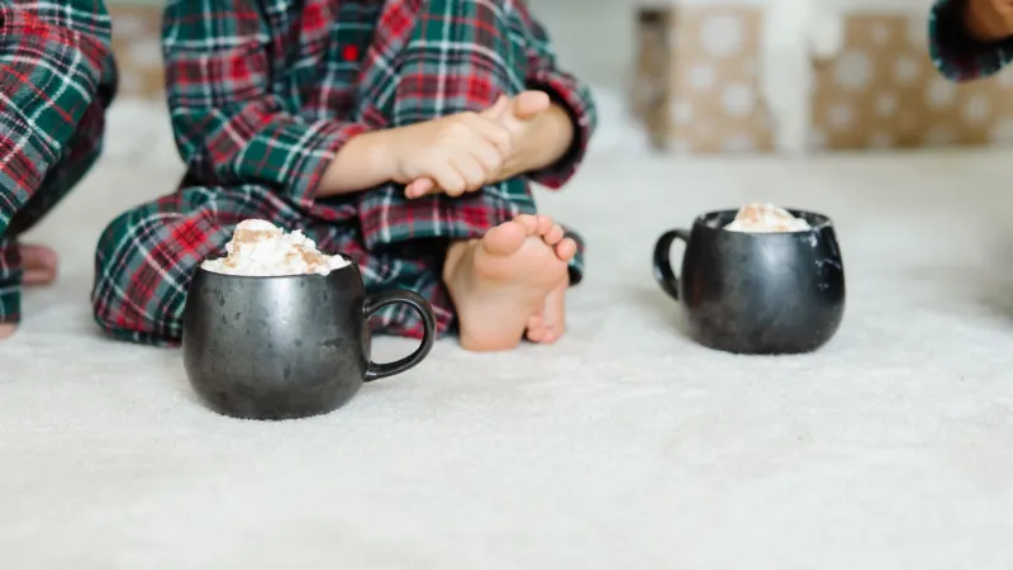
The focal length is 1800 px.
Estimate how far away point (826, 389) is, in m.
1.038
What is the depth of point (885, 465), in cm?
91.9
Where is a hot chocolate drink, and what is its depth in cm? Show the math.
Location: (271, 253)
Endpoints: (204, 261), (347, 260)
Apparent size = √((347 − 204)² + (261 − 260)²) = 143 px
Real size ≈ 7.8 cm
Depth = focal length × real size ÷ apparent size = 1800 × 7.8 ÷ 143 = 98.2 cm
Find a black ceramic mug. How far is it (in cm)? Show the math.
Location: (286, 342)
Endpoints: (185, 350), (433, 332)
Apparent size = √((433 − 185)² + (350 − 332)²) = 249 px
Real size ≈ 13.4 cm
Depth = focal length × real size ÷ apparent size = 1800 × 13.4 ÷ 249 = 96.9 cm
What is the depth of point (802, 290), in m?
1.075
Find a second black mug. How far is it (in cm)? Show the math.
Location: (755, 284)
Endpoints: (654, 269), (843, 299)
Apparent size = √((843 − 654)² + (299 − 269)²) = 191 px
Real size ≈ 11.6 cm
Depth = focal length × real size ÷ apparent size = 1800 × 11.6 ÷ 191 = 109.3 cm
